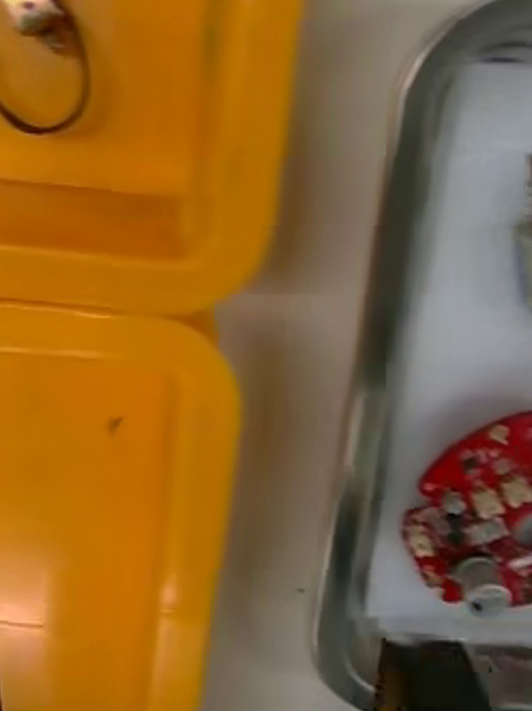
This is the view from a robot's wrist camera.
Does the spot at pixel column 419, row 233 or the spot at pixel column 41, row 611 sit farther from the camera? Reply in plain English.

Between the spot at pixel column 41, row 611 and the spot at pixel column 419, row 233, the one that lies farther from the camera is the spot at pixel column 41, row 611.

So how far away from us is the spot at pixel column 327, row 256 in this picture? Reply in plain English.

The z-distance from the camera to the spot at pixel column 327, row 256 is 29.4 centimeters.

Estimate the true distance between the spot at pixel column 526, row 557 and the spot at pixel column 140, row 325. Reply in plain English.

A string stretched from the spot at pixel column 526, row 557 to the spot at pixel column 140, row 325 would measure 18.7 centimeters.

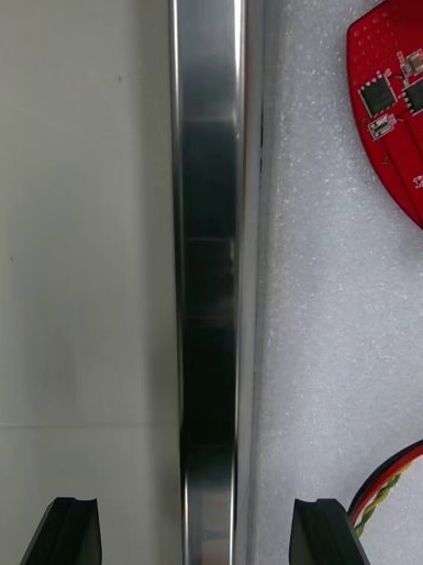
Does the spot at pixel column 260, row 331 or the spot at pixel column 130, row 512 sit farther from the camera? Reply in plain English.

Between the spot at pixel column 130, row 512 and the spot at pixel column 260, row 331, the one that lies farther from the camera is the spot at pixel column 130, row 512.

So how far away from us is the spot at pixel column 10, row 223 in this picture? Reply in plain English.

The z-distance from the camera to the spot at pixel column 10, row 223 is 10.0 centimeters.

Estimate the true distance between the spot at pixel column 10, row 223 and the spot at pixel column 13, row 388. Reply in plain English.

A string stretched from the spot at pixel column 10, row 223 to the spot at pixel column 13, row 388 would measure 4.4 centimeters.

